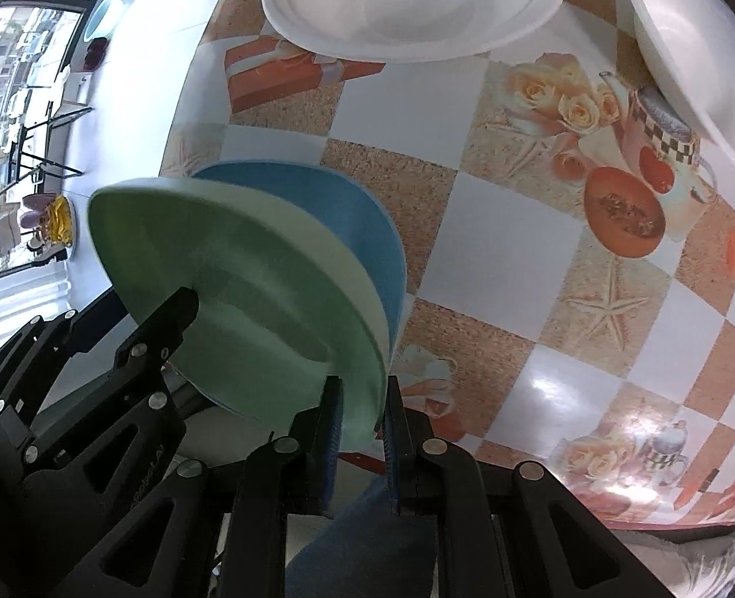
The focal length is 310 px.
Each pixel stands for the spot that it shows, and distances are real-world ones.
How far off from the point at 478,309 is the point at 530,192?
0.085 m

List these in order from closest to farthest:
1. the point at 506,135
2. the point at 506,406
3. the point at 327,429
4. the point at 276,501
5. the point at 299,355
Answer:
the point at 276,501
the point at 327,429
the point at 299,355
the point at 506,135
the point at 506,406

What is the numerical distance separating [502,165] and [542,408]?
0.177m

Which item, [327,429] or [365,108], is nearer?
[327,429]

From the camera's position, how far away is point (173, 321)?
109 millimetres

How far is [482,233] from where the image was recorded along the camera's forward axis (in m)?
0.185

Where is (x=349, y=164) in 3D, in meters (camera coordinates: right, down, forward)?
(-0.012, -0.089, 0.195)

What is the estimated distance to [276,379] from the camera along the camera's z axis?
13.4 cm

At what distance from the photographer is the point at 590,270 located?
17.0cm

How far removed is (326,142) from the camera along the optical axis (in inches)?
7.68

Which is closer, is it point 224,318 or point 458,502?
point 458,502

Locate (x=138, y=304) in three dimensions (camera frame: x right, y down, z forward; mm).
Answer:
(-120, 2, 132)

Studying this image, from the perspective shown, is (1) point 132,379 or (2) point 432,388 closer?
(1) point 132,379

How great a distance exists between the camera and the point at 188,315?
0.390ft

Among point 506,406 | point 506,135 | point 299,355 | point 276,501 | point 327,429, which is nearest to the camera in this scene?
point 276,501

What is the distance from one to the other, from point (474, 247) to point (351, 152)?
0.102 metres

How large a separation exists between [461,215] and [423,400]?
0.135 m

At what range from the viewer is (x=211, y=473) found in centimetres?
5.9

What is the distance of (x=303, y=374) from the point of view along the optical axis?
0.131 metres

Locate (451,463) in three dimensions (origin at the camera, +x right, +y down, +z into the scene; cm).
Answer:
(1.9, 3.8, 6.3)

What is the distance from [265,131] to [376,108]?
8.5cm

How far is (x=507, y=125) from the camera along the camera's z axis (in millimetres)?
162

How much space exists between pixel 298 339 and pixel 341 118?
154mm
